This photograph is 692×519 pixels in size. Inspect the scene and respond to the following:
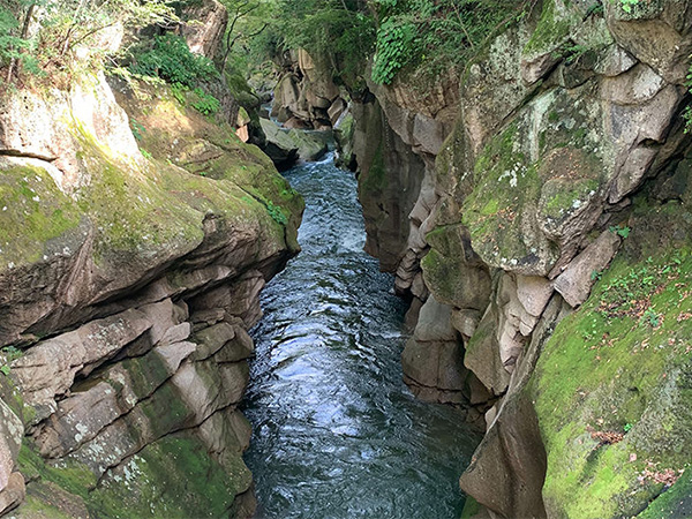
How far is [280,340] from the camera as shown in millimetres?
16922

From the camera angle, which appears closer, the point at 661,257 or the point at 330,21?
the point at 661,257

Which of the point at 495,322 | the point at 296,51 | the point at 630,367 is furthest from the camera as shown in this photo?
the point at 296,51

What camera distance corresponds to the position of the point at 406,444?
1270cm

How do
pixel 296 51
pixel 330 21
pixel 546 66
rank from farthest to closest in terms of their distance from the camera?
pixel 296 51 → pixel 330 21 → pixel 546 66

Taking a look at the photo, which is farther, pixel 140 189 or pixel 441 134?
pixel 441 134

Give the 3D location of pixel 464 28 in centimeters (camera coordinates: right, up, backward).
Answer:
(246, 481, -1238)

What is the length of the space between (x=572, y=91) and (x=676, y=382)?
461 centimetres

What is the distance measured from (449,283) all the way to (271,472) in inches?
209

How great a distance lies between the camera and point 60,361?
27.3ft

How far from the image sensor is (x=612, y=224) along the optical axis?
827 centimetres

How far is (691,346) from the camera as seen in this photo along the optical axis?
5.89 m

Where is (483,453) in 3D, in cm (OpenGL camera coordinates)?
(202, -285, -873)

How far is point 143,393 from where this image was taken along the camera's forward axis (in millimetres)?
9492

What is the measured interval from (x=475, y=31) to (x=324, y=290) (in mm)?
9819

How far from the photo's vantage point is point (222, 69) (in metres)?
19.7

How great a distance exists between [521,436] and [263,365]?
9177mm

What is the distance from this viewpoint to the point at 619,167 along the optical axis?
8.01m

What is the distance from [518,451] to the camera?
791cm

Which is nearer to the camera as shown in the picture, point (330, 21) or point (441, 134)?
point (441, 134)

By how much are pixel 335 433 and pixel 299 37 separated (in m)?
16.7

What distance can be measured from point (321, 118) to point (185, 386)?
34.8 m

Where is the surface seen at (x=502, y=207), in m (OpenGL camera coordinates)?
(2.42, 0.81, -9.23)
